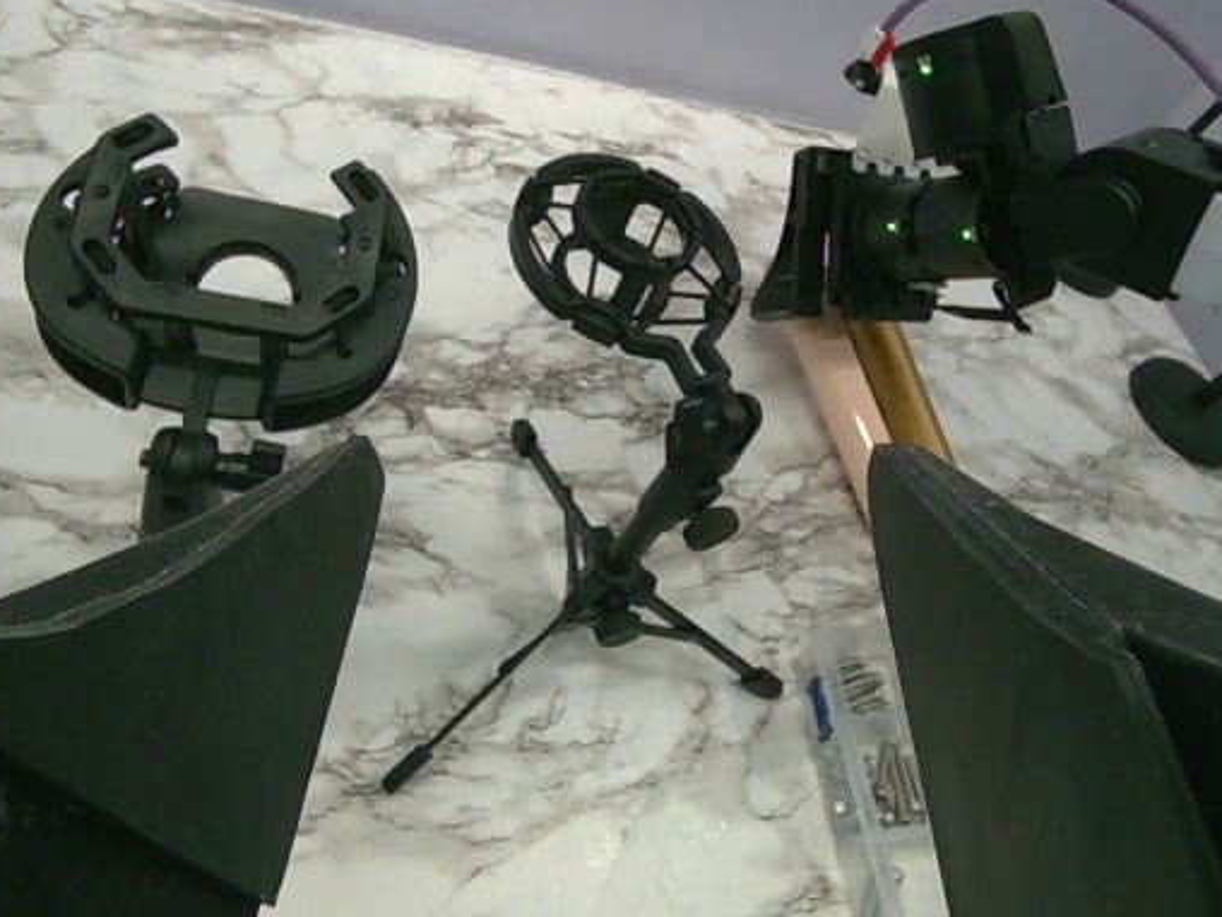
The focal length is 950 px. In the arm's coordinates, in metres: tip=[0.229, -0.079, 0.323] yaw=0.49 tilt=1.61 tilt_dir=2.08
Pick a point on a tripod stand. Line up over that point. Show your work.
Tripod stand: at (607, 598)
Where the gripper would land: (342, 898)
Gap right in the image ≈ 0.081 m
Gap up in the image ≈ 0.114 m
Image right, in the arm's axes = (cos(yaw), sin(yaw)) = (cos(0.49), sin(0.49)) = (0.882, 0.471)
Image up, in the arm's axes = (-sin(yaw), cos(yaw)) = (-0.471, 0.882)
Move = gap right × image right + gap up × image up = 0.081 × (0.882, 0.471) + 0.114 × (-0.471, 0.882) = (0.018, 0.139) m
New position = tip + move = (0.229, -0.079) + (0.018, 0.139) = (0.247, 0.060) m
Distance to move = √(0.018² + 0.139²) = 0.140 m
Already lined up (within 0.02 m)? 0.140 ≥ 0.02, so no
